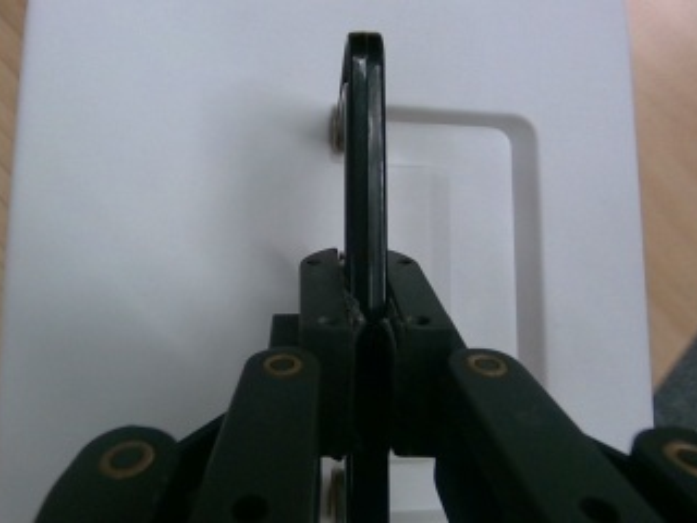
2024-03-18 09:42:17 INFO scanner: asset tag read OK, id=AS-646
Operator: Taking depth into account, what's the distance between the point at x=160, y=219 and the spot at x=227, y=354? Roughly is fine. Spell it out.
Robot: five centimetres
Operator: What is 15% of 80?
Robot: 15% of 80 is 12.
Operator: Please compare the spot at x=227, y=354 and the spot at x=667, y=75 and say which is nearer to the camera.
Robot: the spot at x=227, y=354
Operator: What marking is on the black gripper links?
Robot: Brass-coloured rings
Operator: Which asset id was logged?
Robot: The logged asset id is AS-646.
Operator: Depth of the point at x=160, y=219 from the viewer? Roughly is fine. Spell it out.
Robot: fifteen centimetres
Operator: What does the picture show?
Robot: A black gripper holds a thin, dark object upright over a white surface with a recessed area, with light wood visible at the edges.
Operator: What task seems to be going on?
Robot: The gripper seems to be picking up or placing a thin, dark object at a white tray-like surface.
